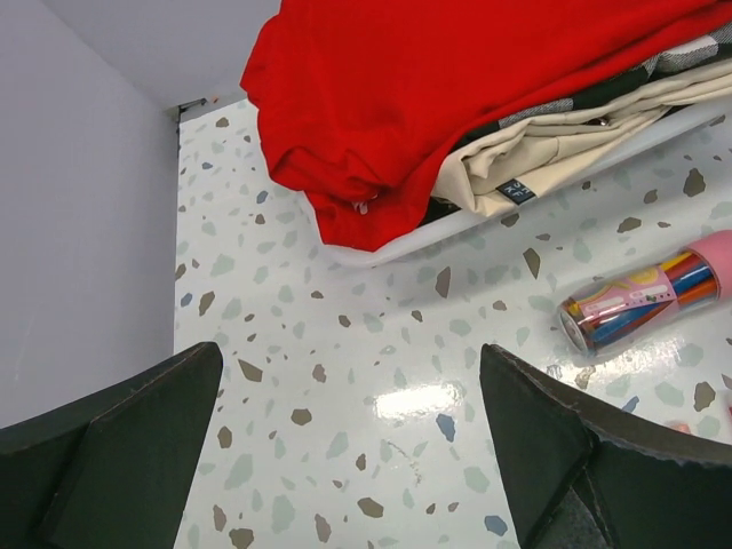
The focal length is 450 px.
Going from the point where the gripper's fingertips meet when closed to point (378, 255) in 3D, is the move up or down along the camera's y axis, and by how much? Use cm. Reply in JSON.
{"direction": "up", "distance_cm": 3.9}

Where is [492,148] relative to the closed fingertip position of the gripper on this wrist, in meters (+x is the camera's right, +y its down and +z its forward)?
(0.074, -0.096, 0.097)

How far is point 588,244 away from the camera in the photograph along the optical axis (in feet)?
1.17

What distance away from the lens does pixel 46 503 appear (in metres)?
0.07

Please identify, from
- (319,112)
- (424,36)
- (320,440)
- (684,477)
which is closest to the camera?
(684,477)

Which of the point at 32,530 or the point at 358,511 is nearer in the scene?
the point at 32,530

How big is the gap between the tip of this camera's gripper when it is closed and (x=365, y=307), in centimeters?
24.7

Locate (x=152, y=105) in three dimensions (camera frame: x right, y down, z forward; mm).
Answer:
(-281, -219, 562)

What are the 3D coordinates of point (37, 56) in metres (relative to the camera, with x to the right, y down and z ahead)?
(-0.316, -0.208, 0.415)

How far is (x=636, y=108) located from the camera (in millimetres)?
249

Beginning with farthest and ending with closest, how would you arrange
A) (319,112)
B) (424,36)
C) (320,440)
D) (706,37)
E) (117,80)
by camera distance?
(117,80) > (320,440) > (319,112) > (424,36) > (706,37)

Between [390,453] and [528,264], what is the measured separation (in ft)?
0.62

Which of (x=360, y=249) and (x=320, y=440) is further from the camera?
(x=320, y=440)

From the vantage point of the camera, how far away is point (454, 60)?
10.40 inches

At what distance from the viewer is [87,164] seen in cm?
44.1

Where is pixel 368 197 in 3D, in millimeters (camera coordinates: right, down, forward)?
(-3, -55, 301)

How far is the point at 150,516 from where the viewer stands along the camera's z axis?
9.9cm

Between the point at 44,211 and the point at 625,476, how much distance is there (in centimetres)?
46.1

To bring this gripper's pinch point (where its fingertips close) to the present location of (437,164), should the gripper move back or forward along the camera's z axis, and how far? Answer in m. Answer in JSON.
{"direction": "forward", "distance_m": 0.113}

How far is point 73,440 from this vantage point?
0.07 m

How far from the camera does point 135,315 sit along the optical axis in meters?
0.45

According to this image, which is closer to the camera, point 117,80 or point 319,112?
point 319,112

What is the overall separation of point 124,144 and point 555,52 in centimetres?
45.9

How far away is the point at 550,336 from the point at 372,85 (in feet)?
0.74

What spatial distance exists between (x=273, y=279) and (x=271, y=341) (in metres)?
0.06

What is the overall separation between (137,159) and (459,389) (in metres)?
0.44

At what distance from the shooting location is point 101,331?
16.14 inches
